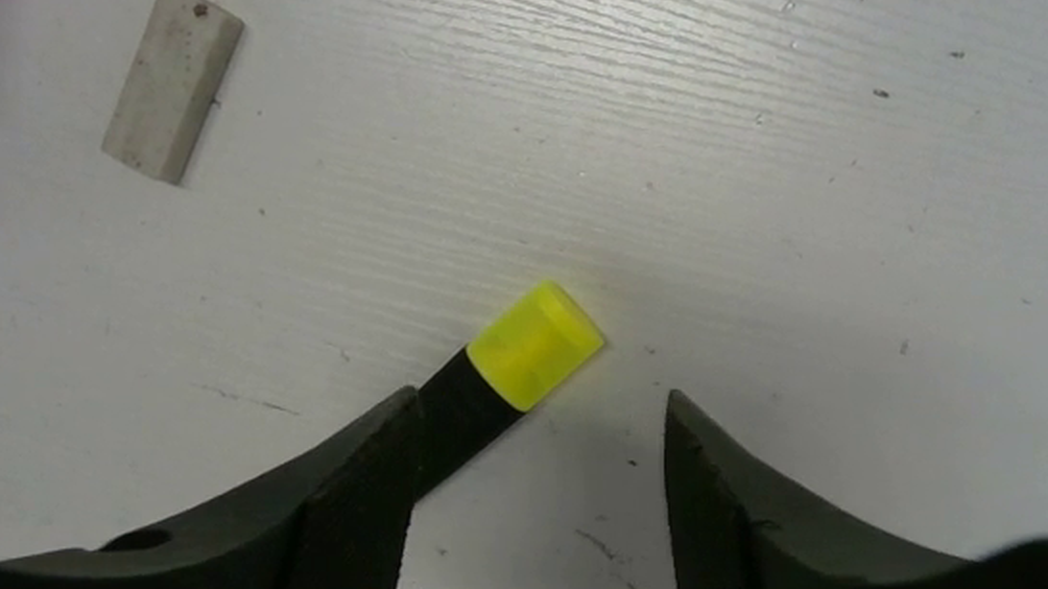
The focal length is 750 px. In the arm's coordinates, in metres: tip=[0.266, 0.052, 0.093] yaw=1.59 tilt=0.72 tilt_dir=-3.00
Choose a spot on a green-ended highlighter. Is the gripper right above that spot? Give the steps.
Green-ended highlighter: at (544, 338)
Going straight down, the gripper lands at: (576, 337)
Offset right in the image ≈ -0.009 m
Offset up in the image ≈ -0.001 m
Image right, in the arm's axes = (cos(yaw), sin(yaw)) = (cos(1.59), sin(1.59)) = (-0.019, 1.000)
Image up, in the arm's axes = (-sin(yaw), cos(yaw)) = (-1.000, -0.019)
Move = offset right * image right + offset up * image up = -0.009 * (-0.019, 1.000) + (-0.001) * (-1.000, -0.019) = (0.001, -0.009) m
New position = tip + move = (0.266, 0.052) + (0.001, -0.009) = (0.267, 0.043) m
Length of the move = sqrt(0.001^2 + (-0.009)^2) = 0.009 m
Lined up (within 0.02 m)? 0.009 < 0.02, so yes
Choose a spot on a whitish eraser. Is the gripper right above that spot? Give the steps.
Whitish eraser: at (190, 37)
Going straight down, the gripper lands at: (576, 337)
Offset right in the image ≈ -0.112 m
Offset up in the image ≈ 0.085 m
Image right, in the arm's axes = (cos(yaw), sin(yaw)) = (cos(1.59), sin(1.59)) = (-0.019, 1.000)
Image up, in the arm's axes = (-sin(yaw), cos(yaw)) = (-1.000, -0.019)
Move = offset right * image right + offset up * image up = -0.112 * (-0.019, 1.000) + 0.085 * (-1.000, -0.019) = (-0.083, -0.114) m
New position = tip + move = (0.266, 0.052) + (-0.083, -0.114) = (0.183, -0.062) m
Length of the move = sqrt((-0.083)^2 + (-0.114)^2) = 0.141 m
Lined up (within 0.02 m)? 0.141 >= 0.02, so no
